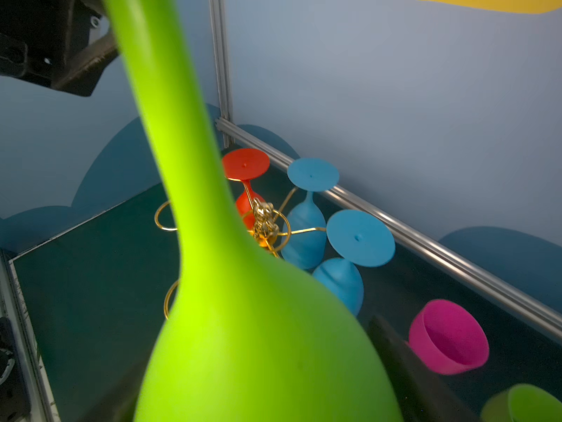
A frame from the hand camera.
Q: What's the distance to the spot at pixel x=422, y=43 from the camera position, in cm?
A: Approx. 41.7 centimeters
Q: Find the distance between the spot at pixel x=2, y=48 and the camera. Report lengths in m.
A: Approx. 0.114 meters
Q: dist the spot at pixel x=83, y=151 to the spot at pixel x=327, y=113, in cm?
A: Approx. 66.1 centimeters
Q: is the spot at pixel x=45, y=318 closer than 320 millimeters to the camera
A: No
